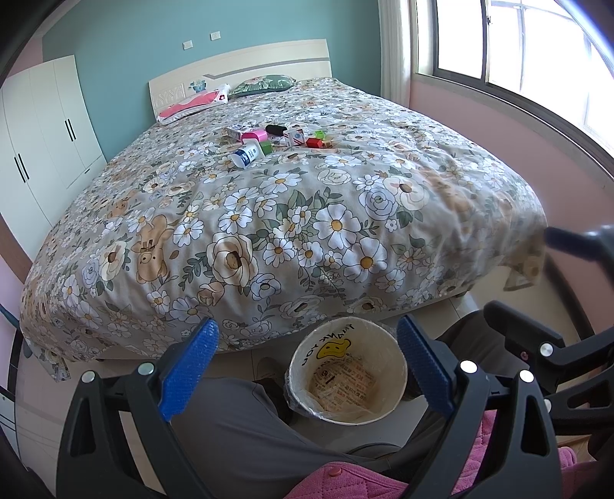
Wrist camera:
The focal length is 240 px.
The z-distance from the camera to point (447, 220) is 15 inches.
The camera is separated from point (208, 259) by 14 inches.
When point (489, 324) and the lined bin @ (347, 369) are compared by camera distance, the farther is the lined bin @ (347, 369).
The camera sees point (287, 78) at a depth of 63 inches.
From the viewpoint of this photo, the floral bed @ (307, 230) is 15 inches away.
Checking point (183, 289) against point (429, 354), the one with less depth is point (429, 354).
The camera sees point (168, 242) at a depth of 15 inches.
